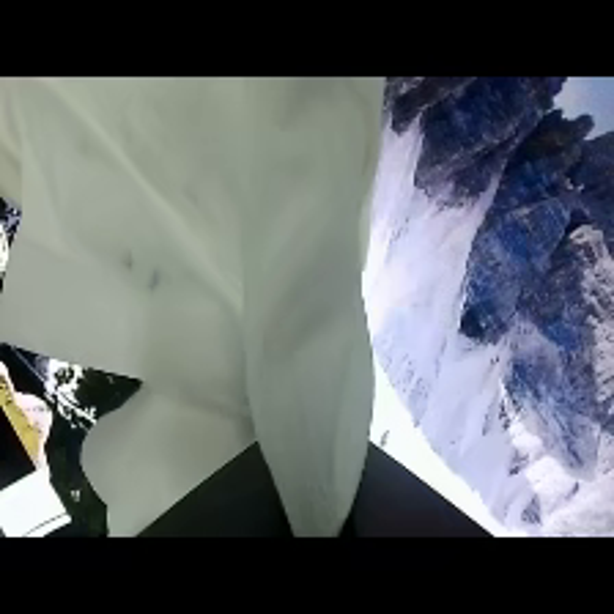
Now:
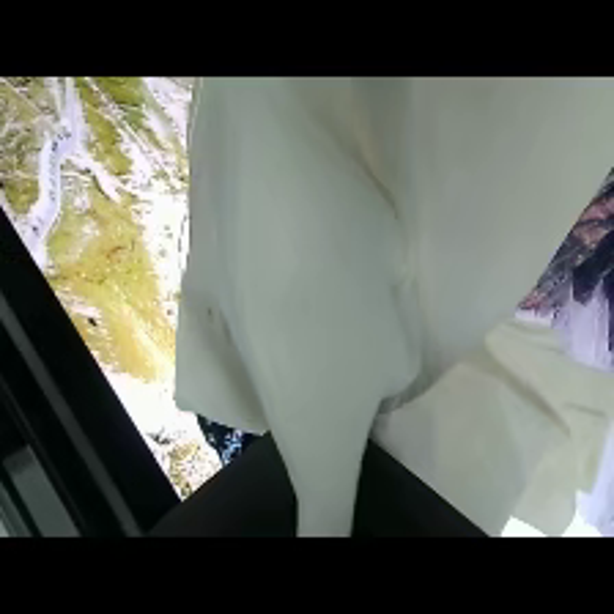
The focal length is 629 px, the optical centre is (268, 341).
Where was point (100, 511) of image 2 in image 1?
out of view
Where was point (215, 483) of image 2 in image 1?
on the gripper
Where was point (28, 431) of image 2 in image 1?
out of view
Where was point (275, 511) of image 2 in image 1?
on the gripper
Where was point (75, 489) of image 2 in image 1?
out of view
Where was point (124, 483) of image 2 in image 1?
out of view
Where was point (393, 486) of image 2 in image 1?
on the gripper
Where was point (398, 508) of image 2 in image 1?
on the gripper
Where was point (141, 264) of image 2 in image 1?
out of view
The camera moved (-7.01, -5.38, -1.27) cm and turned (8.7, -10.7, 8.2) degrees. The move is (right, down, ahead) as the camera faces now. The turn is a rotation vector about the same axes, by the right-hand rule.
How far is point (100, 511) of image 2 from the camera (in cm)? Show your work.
Match in image 1: out of view, so can't triangulate
Depth ≈ 52.7 cm
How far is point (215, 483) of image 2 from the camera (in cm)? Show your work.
Match in image 1: it moves with the camera, so can't triangulate
Depth ≈ 12.0 cm
